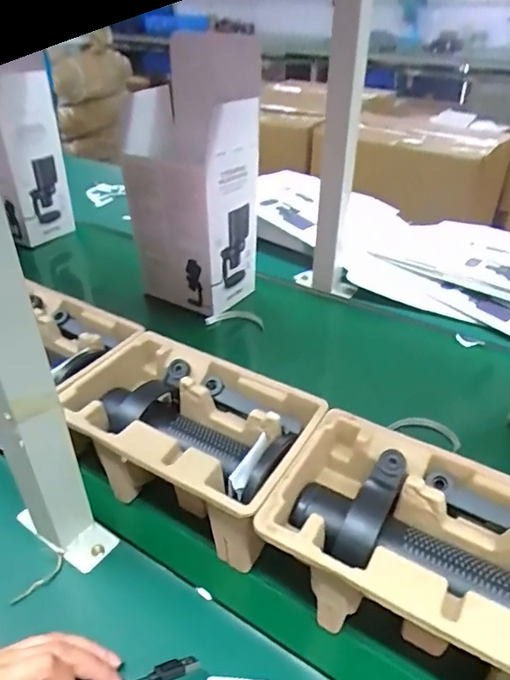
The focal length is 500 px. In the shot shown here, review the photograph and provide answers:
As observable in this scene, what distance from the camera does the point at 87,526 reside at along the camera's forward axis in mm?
461

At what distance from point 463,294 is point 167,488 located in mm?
542

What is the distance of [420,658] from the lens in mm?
389

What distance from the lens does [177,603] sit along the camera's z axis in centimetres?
41.6

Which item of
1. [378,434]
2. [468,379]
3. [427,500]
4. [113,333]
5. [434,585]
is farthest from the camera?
[468,379]

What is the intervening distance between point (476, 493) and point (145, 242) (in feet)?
1.94

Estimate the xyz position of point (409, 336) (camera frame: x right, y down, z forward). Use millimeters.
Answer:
(222, -4, 716)

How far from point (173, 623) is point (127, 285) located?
0.79 meters

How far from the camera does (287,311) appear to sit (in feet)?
2.70

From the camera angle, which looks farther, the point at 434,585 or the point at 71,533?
the point at 71,533

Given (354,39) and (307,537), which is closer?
(307,537)

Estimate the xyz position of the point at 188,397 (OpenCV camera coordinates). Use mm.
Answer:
(-65, 57, 487)

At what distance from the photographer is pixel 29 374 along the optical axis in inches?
13.81

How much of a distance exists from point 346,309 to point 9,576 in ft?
1.80

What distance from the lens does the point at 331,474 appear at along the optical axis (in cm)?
45.4

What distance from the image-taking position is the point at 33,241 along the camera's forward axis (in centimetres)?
100.9

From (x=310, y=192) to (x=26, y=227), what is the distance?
1.858 feet

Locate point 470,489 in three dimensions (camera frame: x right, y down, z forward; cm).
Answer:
(17.2, 12.0, 39.8)

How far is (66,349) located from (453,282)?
0.58 meters

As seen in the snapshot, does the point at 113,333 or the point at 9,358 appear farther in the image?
the point at 113,333

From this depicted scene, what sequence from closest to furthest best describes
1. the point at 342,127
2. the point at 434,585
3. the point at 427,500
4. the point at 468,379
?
the point at 434,585
the point at 427,500
the point at 342,127
the point at 468,379

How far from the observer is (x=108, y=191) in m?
1.28

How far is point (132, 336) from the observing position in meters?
0.55
